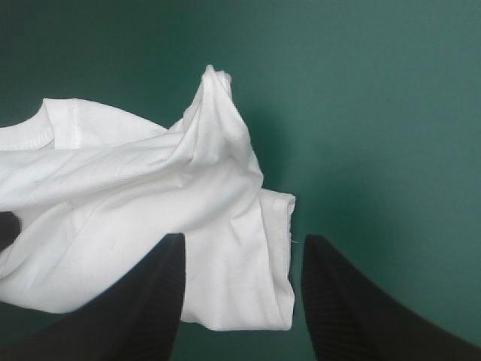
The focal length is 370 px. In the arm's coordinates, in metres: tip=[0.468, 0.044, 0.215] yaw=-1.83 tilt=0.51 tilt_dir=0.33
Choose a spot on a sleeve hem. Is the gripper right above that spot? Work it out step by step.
Sleeve hem: at (285, 226)
Spot straight below the gripper: (298, 222)
Gap right in the image ≈ -0.008 m
Gap up in the image ≈ -0.002 m
Image right, in the arm's axes = (cos(yaw), sin(yaw)) = (cos(-1.83), sin(-1.83)) = (-0.256, -0.967)
Image up, in the arm's axes = (-sin(yaw), cos(yaw)) = (0.967, -0.256)
Move = gap right × image right + gap up × image up = -0.008 × (-0.256, -0.967) + (-0.002) × (0.967, -0.256) = (0.000, 0.008) m
Target = tip + move = (0.468, 0.044) + (0.000, 0.008) = (0.468, 0.052) m
Length of the move = √(0.000² + 0.008²) = 0.008 m
Lined up (within 0.02 m)? 0.008 < 0.02, so yes
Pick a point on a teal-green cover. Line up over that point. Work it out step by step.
Teal-green cover: at (376, 113)
Spot straight below the gripper: (298, 222)
Gap right in the image ≈ 0.048 m
Gap up in the image ≈ 0.072 m
Image right, in the arm's axes = (cos(yaw), sin(yaw)) = (cos(-1.83), sin(-1.83)) = (-0.256, -0.967)
Image up, in the arm's axes = (-sin(yaw), cos(yaw)) = (0.967, -0.256)
Move = gap right × image right + gap up × image up = 0.048 × (-0.256, -0.967) + 0.072 × (0.967, -0.256) = (0.057, -0.065) m
Target = tip + move = (0.468, 0.044) + (0.057, -0.065) = (0.525, -0.021) m
Length of the move = √(0.057² + (-0.065)²) = 0.086 m
Lined up before moving (within 0.02 m)? 0.086 ≥ 0.02, so no
